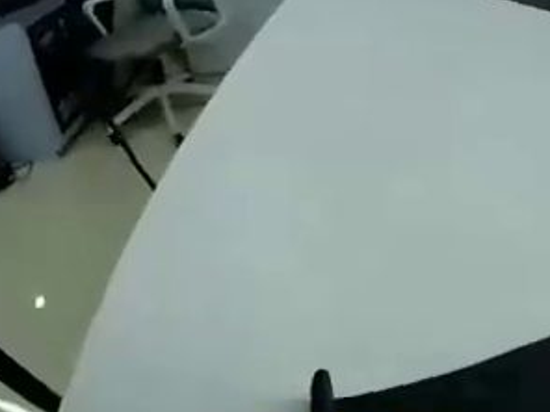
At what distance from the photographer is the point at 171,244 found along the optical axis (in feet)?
0.651

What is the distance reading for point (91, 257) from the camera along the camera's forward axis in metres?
1.253

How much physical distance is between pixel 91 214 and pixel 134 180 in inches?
8.81

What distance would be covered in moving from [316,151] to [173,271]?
0.117 m

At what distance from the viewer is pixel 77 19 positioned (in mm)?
1513

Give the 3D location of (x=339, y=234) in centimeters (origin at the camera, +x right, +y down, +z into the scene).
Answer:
(3.2, 1.4, 19.4)

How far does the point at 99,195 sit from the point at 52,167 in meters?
0.444

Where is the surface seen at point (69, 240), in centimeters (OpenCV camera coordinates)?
(-76.6, 10.7, 132.1)

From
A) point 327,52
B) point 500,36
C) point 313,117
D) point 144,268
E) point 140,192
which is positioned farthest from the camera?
point 140,192

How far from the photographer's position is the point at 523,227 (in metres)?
0.188

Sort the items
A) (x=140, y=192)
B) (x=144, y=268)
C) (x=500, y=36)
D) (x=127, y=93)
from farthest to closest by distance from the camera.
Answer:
(x=127, y=93), (x=140, y=192), (x=500, y=36), (x=144, y=268)

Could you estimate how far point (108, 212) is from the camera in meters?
1.406

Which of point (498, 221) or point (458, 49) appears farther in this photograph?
point (458, 49)

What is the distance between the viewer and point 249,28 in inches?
85.08

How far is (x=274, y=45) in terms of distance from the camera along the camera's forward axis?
396 mm

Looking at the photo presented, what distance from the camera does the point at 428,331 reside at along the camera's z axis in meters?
0.150

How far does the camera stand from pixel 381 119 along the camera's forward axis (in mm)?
273

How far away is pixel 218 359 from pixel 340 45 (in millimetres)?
346

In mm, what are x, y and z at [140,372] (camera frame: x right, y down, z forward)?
(-58, 67, 147)

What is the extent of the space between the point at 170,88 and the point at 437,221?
174.2 cm

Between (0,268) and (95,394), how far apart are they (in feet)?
4.932

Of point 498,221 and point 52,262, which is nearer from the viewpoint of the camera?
point 498,221

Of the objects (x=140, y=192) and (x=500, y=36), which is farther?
(x=140, y=192)
